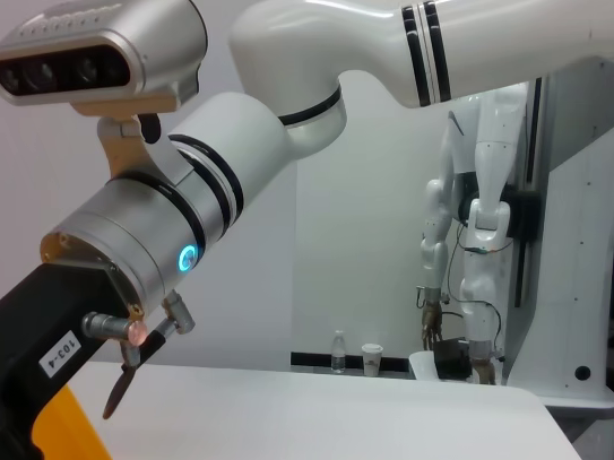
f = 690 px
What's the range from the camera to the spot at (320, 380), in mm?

That's 725 millimetres.

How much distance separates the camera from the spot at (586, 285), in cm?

I'd say 193.0 centimetres.

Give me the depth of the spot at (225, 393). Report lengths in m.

That's 0.683 metres.

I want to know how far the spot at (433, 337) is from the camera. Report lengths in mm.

Depth: 2388 millimetres.

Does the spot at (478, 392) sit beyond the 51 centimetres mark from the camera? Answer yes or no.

Yes.

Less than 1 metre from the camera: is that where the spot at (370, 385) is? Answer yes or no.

Yes.

